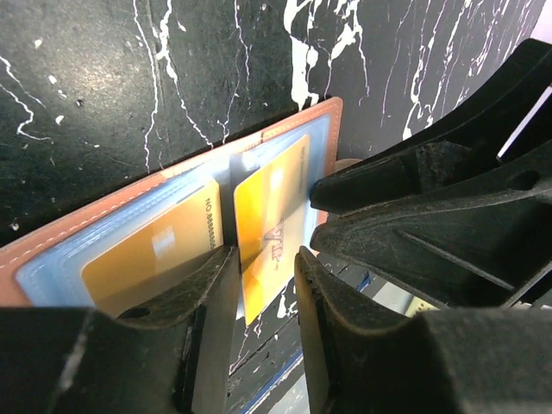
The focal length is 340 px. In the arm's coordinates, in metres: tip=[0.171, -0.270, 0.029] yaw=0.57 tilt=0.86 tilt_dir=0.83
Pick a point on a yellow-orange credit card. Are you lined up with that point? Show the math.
Yellow-orange credit card: pixel (153, 258)
Going straight down, the gripper lands at: (257, 247)
Gap right in the picture ≈ -0.046 m
Gap up in the picture ≈ 0.028 m (measured in the arm's xy plane; from this camera angle, the point appears below the landing spot)
Picture right, in the arm's axes = (cos(yaw), sin(yaw)) = (cos(0.57), sin(0.57)) = (0.842, 0.540)
Picture up, in the arm's axes = (-sin(yaw), cos(yaw)) = (-0.540, 0.842)
Move = gap right · picture right + gap up · picture up = -0.046 · (0.842, 0.540) + 0.028 · (-0.540, 0.842) = (-0.054, -0.001) m
Target = tip + move = (0.171, -0.270) + (-0.054, -0.001) = (0.117, -0.271) m
Length of the move = √((-0.054)² + (-0.001)²) = 0.054 m
Lined up (within 0.02 m)? 0.054 ≥ 0.02, so no
